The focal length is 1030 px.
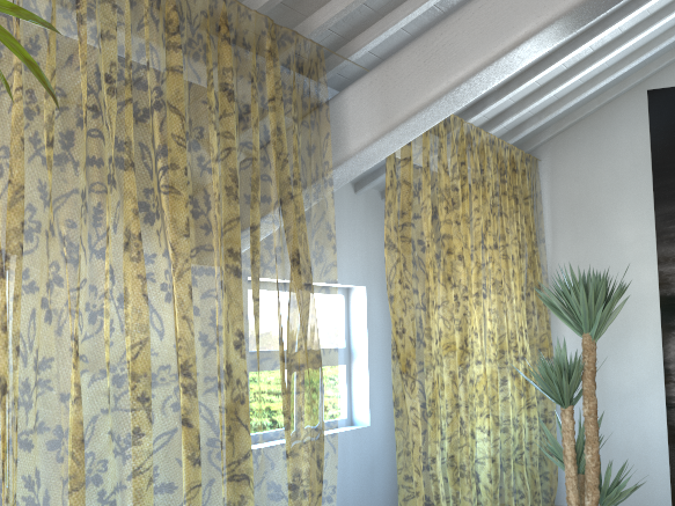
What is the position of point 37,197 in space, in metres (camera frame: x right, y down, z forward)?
(-2.27, -0.42, 7.87)

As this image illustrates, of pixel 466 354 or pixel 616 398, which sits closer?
pixel 616 398

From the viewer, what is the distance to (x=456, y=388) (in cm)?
1728

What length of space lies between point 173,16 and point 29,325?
6574 millimetres

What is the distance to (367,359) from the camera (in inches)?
272

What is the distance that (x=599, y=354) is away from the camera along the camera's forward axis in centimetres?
743

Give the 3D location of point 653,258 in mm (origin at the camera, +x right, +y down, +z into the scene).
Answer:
(2268, 42, 7292)

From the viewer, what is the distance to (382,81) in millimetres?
4723

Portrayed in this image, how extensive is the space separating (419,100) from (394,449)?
129 inches

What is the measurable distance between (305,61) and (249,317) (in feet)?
7.50

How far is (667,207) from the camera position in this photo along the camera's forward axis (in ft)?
18.5

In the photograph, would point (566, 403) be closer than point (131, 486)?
Yes

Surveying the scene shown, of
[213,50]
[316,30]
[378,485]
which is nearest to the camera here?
[316,30]

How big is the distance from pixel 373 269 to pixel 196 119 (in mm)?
2603

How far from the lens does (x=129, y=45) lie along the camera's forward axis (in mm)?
11788

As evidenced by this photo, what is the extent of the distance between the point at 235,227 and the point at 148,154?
163 inches

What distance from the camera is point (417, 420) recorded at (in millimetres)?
14946

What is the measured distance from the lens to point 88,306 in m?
7.91

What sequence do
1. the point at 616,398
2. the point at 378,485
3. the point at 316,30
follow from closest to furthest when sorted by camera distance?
the point at 316,30 < the point at 378,485 < the point at 616,398

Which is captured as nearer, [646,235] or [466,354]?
[646,235]

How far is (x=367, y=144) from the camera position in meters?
4.76

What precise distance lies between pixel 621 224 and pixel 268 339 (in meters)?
3.40

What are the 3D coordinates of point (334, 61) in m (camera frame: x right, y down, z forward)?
(-0.02, -0.94, 5.06)
